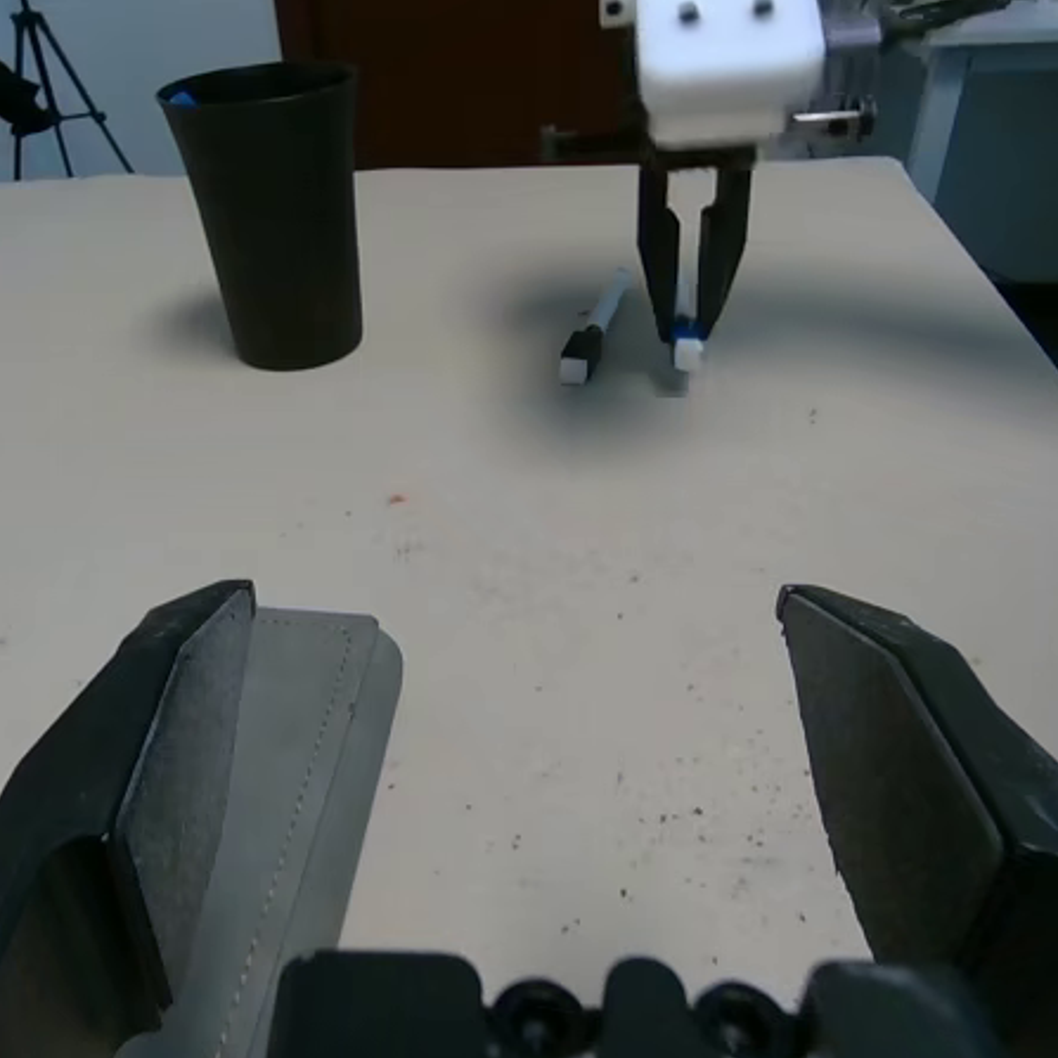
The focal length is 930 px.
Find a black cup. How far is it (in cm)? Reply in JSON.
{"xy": [263, 133], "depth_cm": 34.3}
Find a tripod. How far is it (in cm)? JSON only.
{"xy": [31, 24], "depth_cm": 192.8}
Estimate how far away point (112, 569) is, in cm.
30.4
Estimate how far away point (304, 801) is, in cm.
19.6
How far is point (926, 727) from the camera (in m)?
0.085
